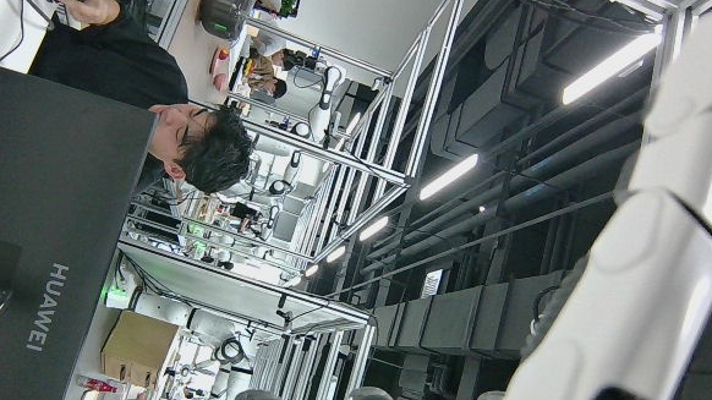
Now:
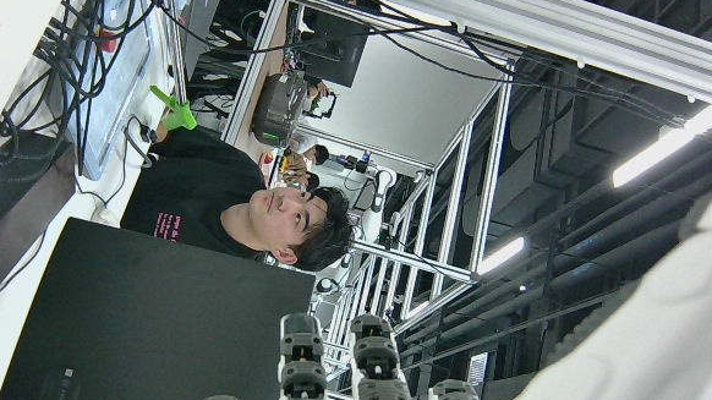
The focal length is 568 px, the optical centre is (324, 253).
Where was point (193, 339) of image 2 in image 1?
[38, 163]
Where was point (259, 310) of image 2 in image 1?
[102, 140]
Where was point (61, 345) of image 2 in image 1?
out of view
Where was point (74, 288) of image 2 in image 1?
out of view
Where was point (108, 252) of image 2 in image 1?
out of view
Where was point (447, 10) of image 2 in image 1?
out of view
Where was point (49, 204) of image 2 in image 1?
out of view
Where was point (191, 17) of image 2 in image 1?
out of view
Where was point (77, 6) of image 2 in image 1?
out of view
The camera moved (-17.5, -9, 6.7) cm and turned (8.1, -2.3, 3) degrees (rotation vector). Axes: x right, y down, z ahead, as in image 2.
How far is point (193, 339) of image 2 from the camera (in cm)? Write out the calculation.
In image 1: (38, 163)
Lens distortion: small
Without the rotation = (38, 163) rotated by (-8.1, 2.3, -3) degrees = (67, 259)
Disparity in x = 67 − 193 = -126 px
Pixels from centre = 67 − 324 = -257 px
Depth = (focal length × move right − pixels from centre × move ahead) ÷ disparity = (568 × (-17.5) − (-257) × 6.7) ÷ (-126) = (-9940 − (-1721.9)) ÷ (-126) = -8218.1 ÷ (-126) = 65.2 cm
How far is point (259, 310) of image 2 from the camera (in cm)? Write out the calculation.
In image 1: (102, 140)
Lens distortion: small
Without the rotation = (102, 140) rotated by (-8.1, 2.3, -3) degrees = (128, 233)
Disparity in x = 128 − 259 = -131 px
Pixels from centre = 128 − 324 = -196 px
Depth = (focal length × move right − pixels from centre × move ahead) ÷ disparity = (568 × (-17.5) − (-196) × 6.7) ÷ (-131) = (-9940 − (-1313.2)) ÷ (-131) = -8626.8 ÷ (-131) = 65.9 cm
